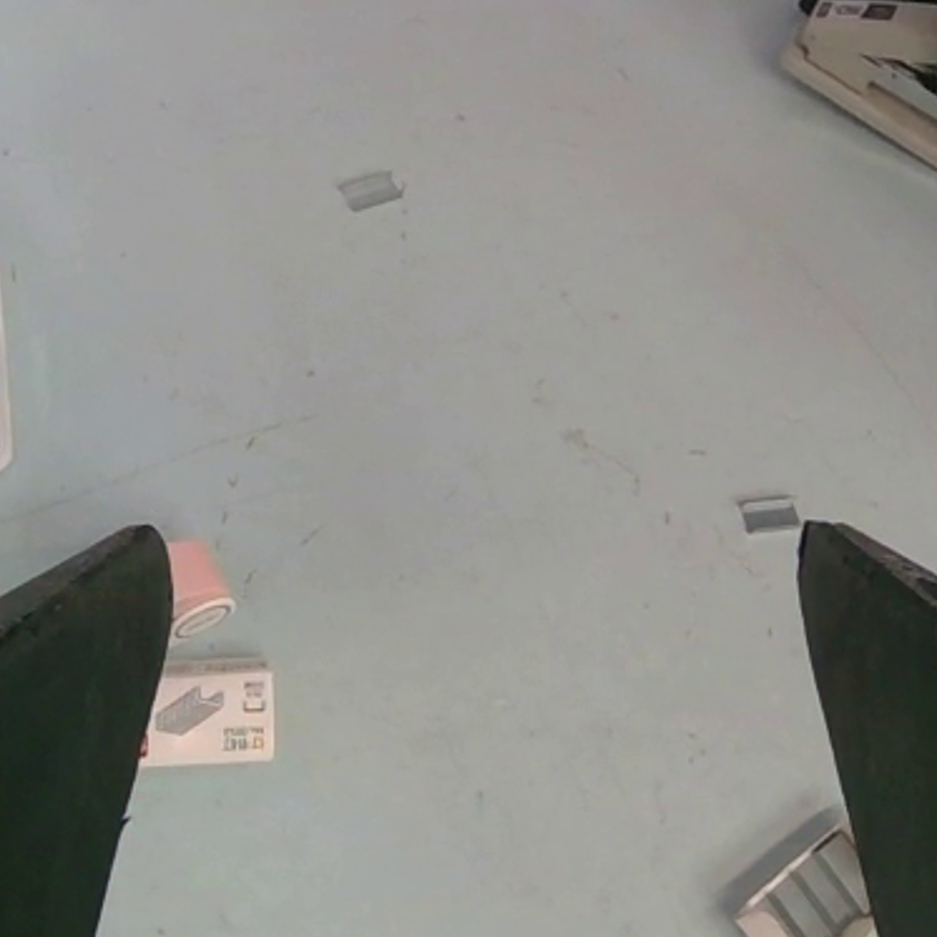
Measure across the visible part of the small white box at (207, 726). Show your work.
Physical size ≈ 3.3 cm
Opposite edges: (205, 662), (209, 763)
Size in the image = sqrt((209 - 205)^2 + (763 - 662)^2) = 101 px
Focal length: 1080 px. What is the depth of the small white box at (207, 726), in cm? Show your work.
Distance from the camera = focal length * physical size / size in the image = 1080 * 3.3 / 101 = 35.3 cm
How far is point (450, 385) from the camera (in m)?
0.47
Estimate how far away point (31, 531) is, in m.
0.40
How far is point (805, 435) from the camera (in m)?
0.50
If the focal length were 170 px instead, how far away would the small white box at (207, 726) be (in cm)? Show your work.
Distance from the camera = focal length * physical size / size in the image = 170 * 3.3 / 101 = 5.6 cm
